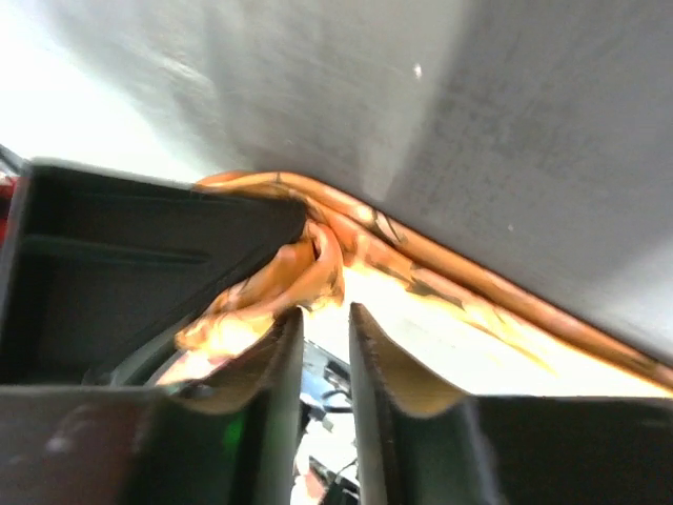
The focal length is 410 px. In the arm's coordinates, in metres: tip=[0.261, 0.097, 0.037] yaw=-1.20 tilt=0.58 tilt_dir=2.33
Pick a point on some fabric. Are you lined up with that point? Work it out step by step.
Fabric: pixel (355, 255)
Spot straight below the gripper: (361, 257)
Error right in the picture ≈ 0.003 m
Error up in the picture ≈ 0.020 m
Picture right, in the arm's axes = (cos(yaw), sin(yaw)) = (cos(-1.20), sin(-1.20)) = (0.362, -0.932)
Picture up, in the arm's axes = (-sin(yaw), cos(yaw)) = (0.932, 0.362)
Move = error right × picture right + error up × picture up = 0.003 × (0.362, -0.932) + 0.020 × (0.932, 0.362) = (0.020, 0.004) m
New position = tip + move = (0.261, 0.097) + (0.020, 0.004) = (0.281, 0.101) m
Distance to move = √(0.020² + 0.004²) = 0.02040 m
Lined up (within 0.02 m)? 0.02040 ≥ 0.02, so no
